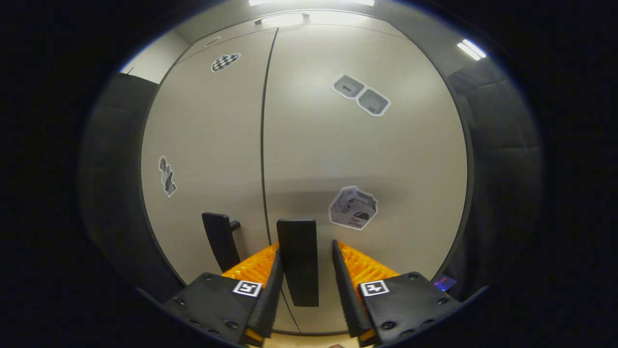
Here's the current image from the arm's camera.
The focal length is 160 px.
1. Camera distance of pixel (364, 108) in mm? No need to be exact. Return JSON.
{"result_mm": 133}
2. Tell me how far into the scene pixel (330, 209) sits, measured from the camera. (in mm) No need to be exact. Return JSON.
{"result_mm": 139}
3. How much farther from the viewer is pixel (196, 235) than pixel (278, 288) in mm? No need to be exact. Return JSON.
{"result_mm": 71}
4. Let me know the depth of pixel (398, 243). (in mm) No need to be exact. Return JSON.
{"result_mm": 138}
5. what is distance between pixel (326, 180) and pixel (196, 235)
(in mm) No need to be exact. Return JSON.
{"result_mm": 180}
